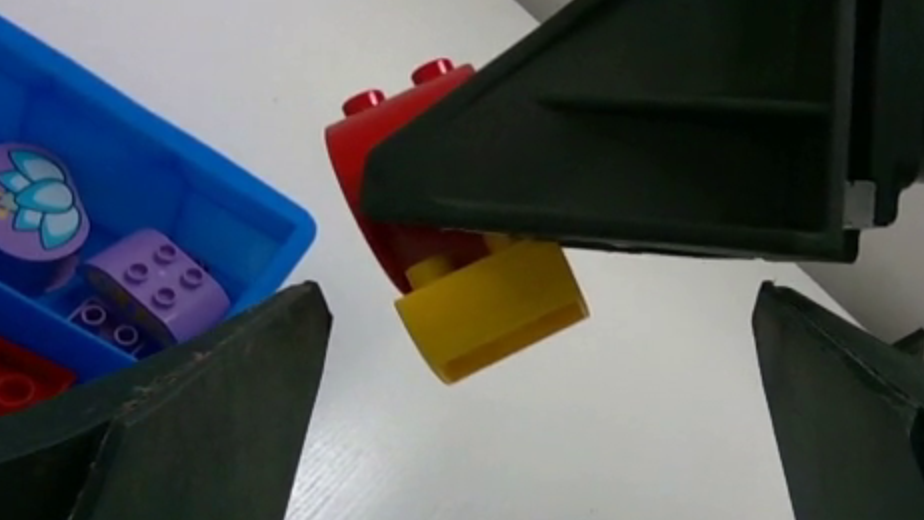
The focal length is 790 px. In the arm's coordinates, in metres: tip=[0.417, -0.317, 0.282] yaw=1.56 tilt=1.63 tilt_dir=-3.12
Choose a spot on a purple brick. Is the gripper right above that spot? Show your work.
Purple brick: at (149, 279)
Going straight down, the gripper lands at: (536, 306)
Offset right in the picture ≈ -0.079 m
Offset up in the picture ≈ 0.127 m
Picture right, in the arm's axes = (cos(yaw), sin(yaw)) = (cos(1.56), sin(1.56)) = (0.011, 1.000)
Picture up, in the arm's axes = (-sin(yaw), cos(yaw)) = (-1.000, 0.011)
Move = offset right × picture right + offset up × picture up = -0.079 × (0.011, 1.000) + 0.127 × (-1.000, 0.011) = (-0.128, -0.078) m
New position = tip + move = (0.417, -0.317) + (-0.128, -0.078) = (0.289, -0.395) m
Distance to move = √((-0.128)² + (-0.078)²) = 0.150 m
Lined up (within 0.02 m)? 0.150 ≥ 0.02, so no
